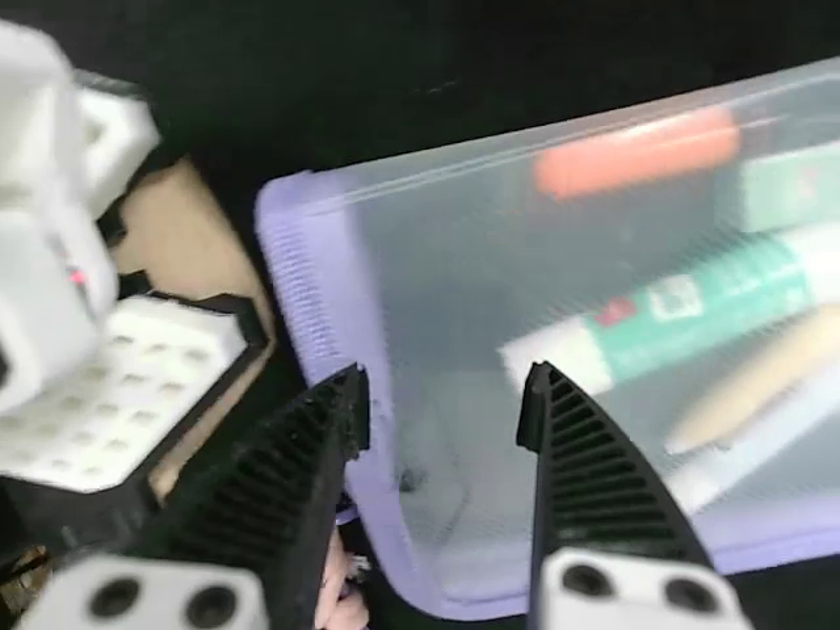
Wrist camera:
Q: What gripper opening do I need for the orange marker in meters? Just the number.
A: 0.013
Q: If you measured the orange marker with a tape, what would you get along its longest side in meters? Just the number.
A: 0.048
